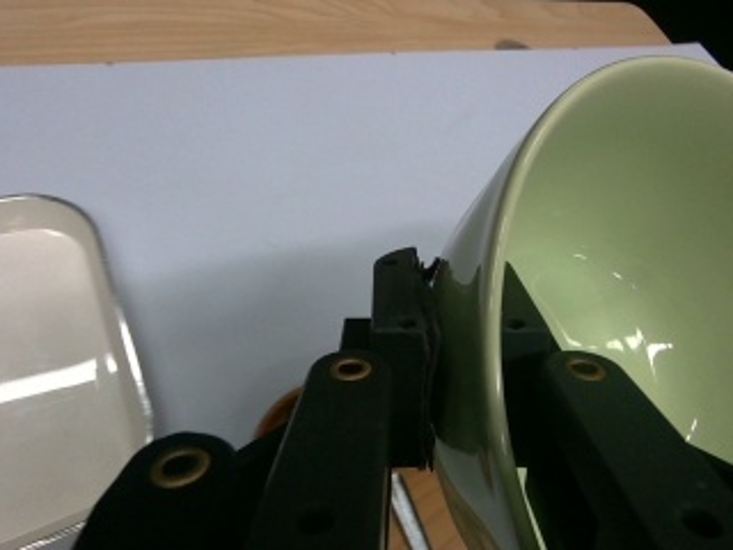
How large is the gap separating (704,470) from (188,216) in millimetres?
262

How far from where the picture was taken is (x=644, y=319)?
0.510 feet

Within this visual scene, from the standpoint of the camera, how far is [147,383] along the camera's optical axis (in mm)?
227

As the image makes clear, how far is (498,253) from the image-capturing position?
76 mm

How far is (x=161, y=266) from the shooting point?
0.836ft

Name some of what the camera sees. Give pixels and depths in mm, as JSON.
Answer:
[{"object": "bowl", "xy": [697, 264], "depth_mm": 145}, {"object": "small white rectangular dish", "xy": [10, 344], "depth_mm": 220}]

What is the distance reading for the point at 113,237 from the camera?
25.6cm

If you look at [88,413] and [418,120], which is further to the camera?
[418,120]

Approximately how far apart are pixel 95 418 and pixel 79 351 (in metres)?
0.031

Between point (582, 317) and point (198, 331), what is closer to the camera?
point (582, 317)

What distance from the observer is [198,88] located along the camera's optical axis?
31.7 cm

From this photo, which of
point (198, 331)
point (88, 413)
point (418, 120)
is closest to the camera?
point (88, 413)

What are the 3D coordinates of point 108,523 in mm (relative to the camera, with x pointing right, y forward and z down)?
(-25, 50, 25)

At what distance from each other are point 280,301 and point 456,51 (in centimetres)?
27.6

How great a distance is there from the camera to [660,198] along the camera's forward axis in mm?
137

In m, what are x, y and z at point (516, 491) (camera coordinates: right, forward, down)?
(0.020, 0.064, 0.029)

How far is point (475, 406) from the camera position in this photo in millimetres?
72

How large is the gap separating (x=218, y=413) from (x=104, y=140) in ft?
0.544
